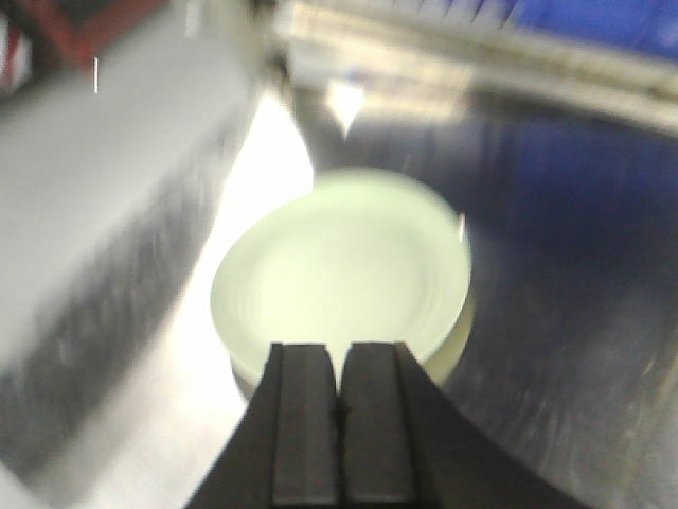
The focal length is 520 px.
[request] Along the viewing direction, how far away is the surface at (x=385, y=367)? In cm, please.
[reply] approx. 10.3 centimeters
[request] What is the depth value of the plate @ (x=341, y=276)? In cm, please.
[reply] approx. 46.2 centimeters
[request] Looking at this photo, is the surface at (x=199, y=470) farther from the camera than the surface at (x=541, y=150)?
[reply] no
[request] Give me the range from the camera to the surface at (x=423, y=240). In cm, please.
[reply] approx. 44.6 centimeters
